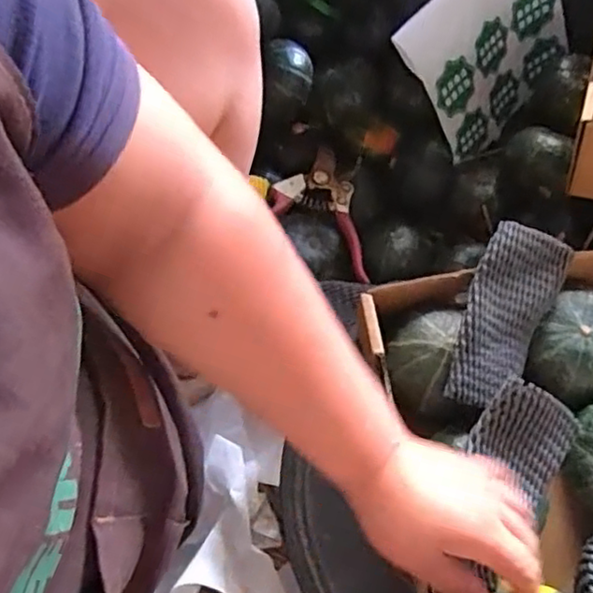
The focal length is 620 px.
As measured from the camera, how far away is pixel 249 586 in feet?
1.80

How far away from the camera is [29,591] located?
211 mm

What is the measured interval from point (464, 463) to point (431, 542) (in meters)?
0.06

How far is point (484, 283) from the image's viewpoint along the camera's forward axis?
48.9cm

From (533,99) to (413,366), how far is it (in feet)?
1.46

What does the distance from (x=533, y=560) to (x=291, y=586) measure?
299 millimetres

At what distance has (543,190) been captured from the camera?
66.9 cm

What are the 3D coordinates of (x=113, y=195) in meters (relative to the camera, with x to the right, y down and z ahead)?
(-0.079, -0.043, 0.287)

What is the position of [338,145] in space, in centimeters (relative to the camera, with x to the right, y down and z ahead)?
(5.4, -17.7, 76.5)

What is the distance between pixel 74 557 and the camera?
27.9cm

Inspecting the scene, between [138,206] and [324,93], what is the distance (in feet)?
1.72

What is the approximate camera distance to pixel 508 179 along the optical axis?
692mm

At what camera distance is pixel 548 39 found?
2.444 ft

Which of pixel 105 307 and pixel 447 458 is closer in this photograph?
pixel 105 307

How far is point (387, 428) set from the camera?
1.125ft

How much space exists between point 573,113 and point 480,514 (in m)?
0.55

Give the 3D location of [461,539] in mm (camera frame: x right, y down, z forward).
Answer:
(93, 136, 329)

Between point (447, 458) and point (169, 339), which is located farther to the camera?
point (447, 458)

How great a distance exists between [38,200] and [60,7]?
0.08 metres

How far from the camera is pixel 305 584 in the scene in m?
0.50
